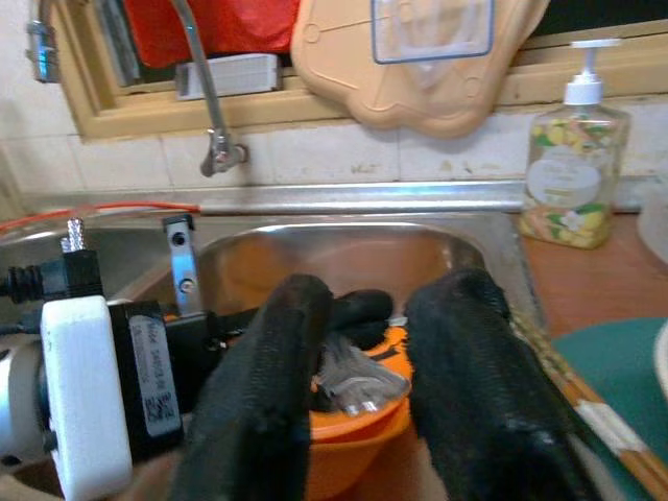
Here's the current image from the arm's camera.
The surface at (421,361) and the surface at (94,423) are eight centimetres apart.
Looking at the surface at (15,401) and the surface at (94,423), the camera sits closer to the surface at (94,423).
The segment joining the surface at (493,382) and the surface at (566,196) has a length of thirty-nine centimetres.
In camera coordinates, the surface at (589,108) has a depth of thirty-seven centimetres.
